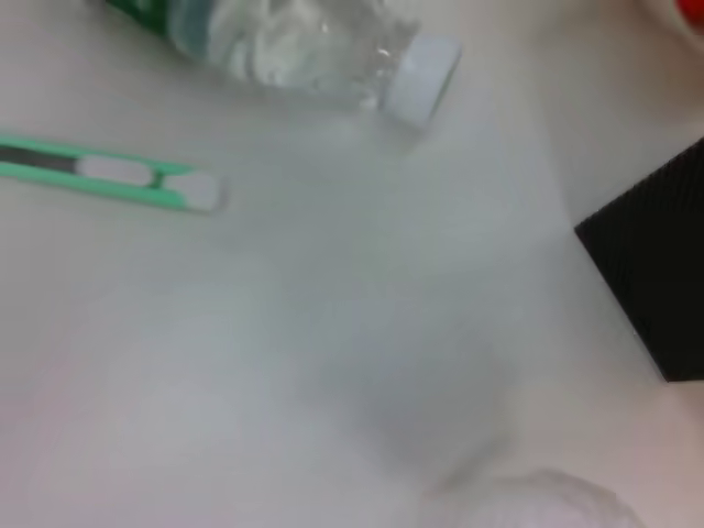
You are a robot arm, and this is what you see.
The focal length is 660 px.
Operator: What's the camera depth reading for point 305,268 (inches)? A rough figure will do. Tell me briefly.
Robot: Somewhere near 10 inches.
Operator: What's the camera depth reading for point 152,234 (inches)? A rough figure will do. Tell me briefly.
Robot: Somewhere near 10 inches.
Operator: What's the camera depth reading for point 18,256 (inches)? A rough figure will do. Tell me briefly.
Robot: Somewhere near 10 inches.
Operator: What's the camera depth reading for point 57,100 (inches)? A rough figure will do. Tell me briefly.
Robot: Somewhere near 11 inches.
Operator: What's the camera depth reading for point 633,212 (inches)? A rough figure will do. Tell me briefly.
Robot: Somewhere near 9 inches.
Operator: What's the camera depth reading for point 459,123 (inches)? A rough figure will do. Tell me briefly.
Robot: Somewhere near 11 inches.
